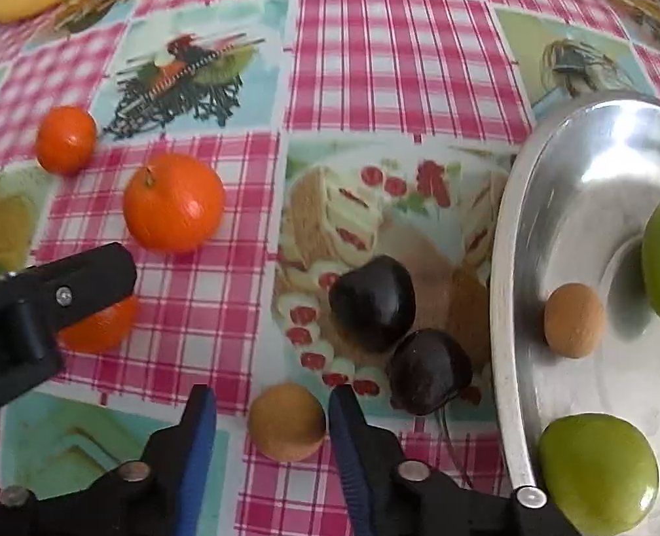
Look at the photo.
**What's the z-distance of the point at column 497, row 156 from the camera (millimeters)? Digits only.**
169

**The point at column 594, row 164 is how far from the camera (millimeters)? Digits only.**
157

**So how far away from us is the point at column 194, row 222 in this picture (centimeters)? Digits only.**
13.8

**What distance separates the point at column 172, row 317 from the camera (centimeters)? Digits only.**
15.0

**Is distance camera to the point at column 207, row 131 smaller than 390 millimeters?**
yep

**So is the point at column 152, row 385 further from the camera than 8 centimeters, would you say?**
yep

